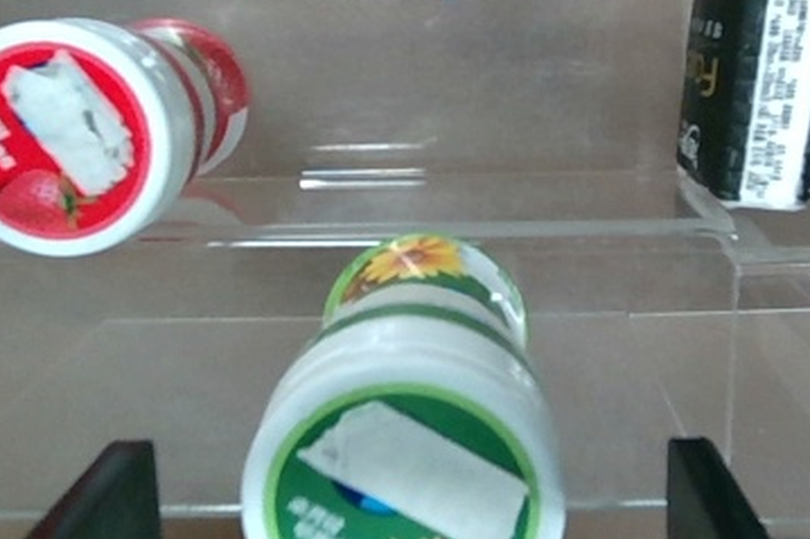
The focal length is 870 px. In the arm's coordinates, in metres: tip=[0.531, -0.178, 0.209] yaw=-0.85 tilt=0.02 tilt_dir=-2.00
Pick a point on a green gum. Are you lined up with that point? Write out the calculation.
Green gum: pixel (409, 474)
Spot straight below the gripper: (416, 448)
Error right in the image ≈ 0.000 m
Error up in the image ≈ 0.001 m
Image right, in the arm's axes = (cos(yaw), sin(yaw)) = (cos(-0.85), sin(-0.85)) = (0.660, -0.751)
Image up, in the arm's axes = (-sin(yaw), cos(yaw)) = (0.751, 0.660)
Move = error right · image right + error up · image up = 0.000 · (0.660, -0.751) + 0.001 · (0.751, 0.660) = (0.001, 0.001) m
Goal = tip + move = (0.531, -0.178) + (0.001, 0.001) = (0.532, -0.177) m
Distance to move = √(0.001² + 0.001²) = 0.001 m
Lined up (within 0.02 m)? 0.001 < 0.02, so yes
